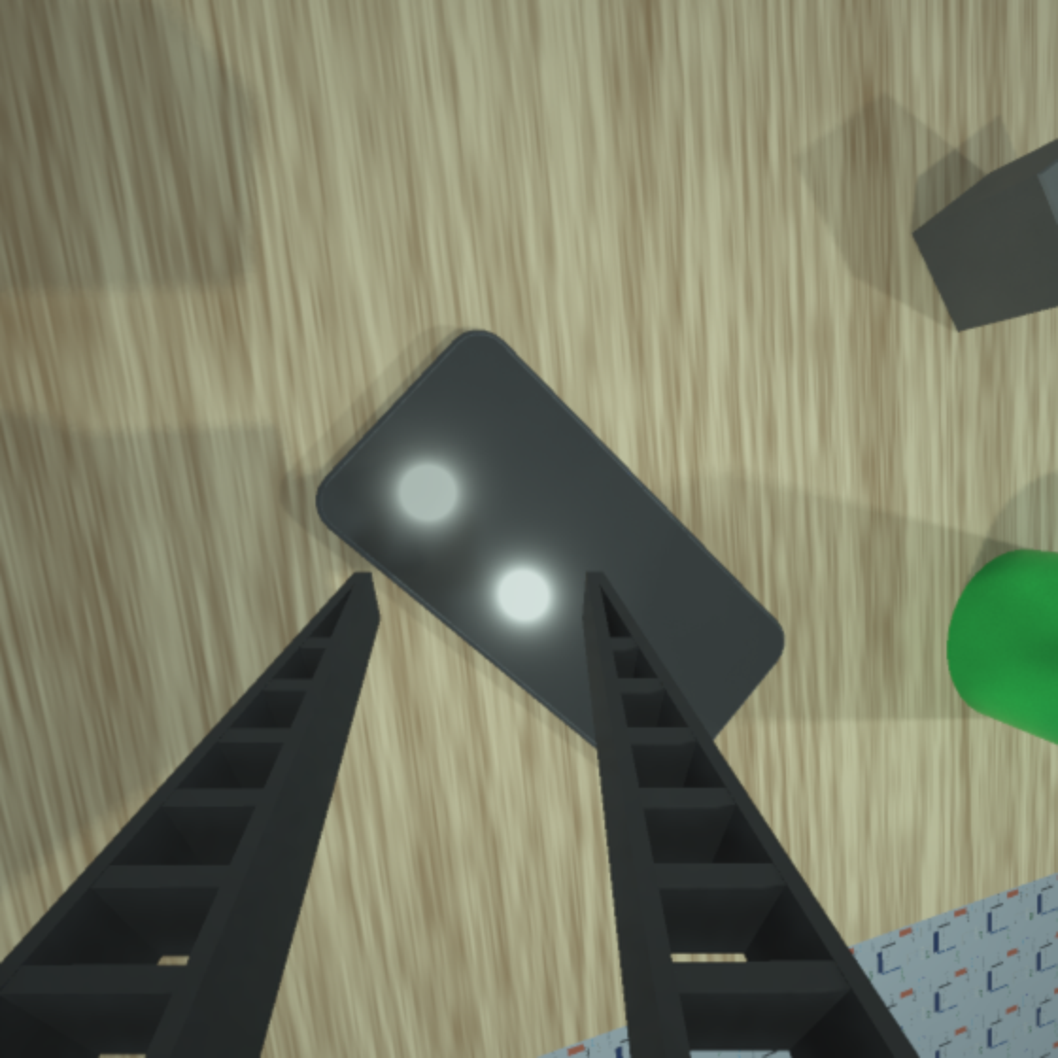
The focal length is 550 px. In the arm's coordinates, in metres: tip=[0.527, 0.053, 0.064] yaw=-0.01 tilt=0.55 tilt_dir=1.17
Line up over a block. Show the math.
Block: pixel (998, 244)
Spot straight below the gripper: (444, 543)
Gap right in the image ≈ 0.183 m
Gap up in the image ≈ 0.097 m
Image right, in the arm's axes = (cos(yaw), sin(yaw)) = (cos(-0.01), sin(-0.01)) = (1.000, -0.010)
Image up, in the arm's axes = (-sin(yaw), cos(yaw)) = (0.010, 1.000)
Move = gap right × image right + gap up × image up = 0.183 × (1.000, -0.010) + 0.097 × (0.010, 1.000) = (0.184, 0.095) m
Goal = tip + move = (0.527, 0.053) + (0.184, 0.095) = (0.711, 0.148) m
Length of the move = √(0.184² + 0.095²) = 0.207 m
Lined up already (within 0.02 m)? 0.207 ≥ 0.02, so no
